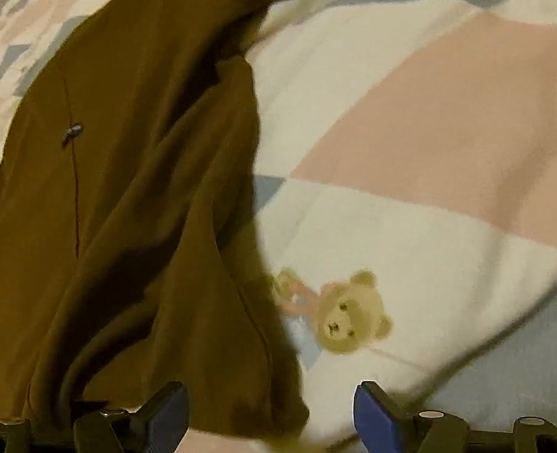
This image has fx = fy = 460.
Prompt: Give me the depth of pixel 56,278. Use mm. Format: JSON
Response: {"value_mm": 343}

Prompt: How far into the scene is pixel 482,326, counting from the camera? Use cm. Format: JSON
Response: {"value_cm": 17.3}

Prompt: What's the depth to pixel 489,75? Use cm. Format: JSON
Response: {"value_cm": 21.0}

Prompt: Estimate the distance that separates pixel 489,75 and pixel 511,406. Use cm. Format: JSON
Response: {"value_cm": 15.8}

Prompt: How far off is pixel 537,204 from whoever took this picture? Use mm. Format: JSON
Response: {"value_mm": 181}

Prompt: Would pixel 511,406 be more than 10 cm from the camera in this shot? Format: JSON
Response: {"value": true}

